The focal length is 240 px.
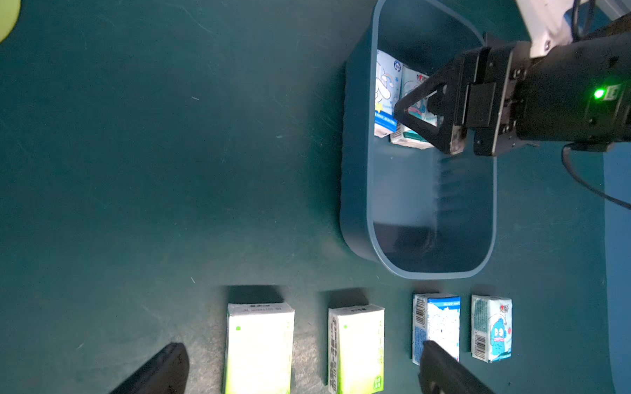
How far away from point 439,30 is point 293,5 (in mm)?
146

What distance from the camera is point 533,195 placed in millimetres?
407

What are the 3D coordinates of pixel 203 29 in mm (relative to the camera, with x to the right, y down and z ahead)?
(-96, -133, 201)

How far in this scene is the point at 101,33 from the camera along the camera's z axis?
0.170 metres

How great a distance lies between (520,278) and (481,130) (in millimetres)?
329

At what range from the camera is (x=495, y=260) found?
1.160 ft

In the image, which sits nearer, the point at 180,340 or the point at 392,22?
the point at 180,340

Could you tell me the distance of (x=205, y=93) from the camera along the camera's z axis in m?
0.198

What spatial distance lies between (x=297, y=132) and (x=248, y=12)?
109mm

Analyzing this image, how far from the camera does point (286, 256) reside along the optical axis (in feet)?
0.712

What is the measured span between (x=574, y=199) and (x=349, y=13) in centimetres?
53.2

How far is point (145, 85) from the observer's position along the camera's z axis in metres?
0.179

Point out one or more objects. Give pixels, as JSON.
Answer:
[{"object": "teal-figure packet", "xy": [414, 130]}]

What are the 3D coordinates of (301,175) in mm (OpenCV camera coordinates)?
(-14, -19, 229)

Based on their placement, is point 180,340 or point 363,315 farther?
point 363,315

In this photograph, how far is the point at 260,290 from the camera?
0.204 m

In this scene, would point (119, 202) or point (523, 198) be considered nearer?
point (119, 202)

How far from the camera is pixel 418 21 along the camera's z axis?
0.767ft
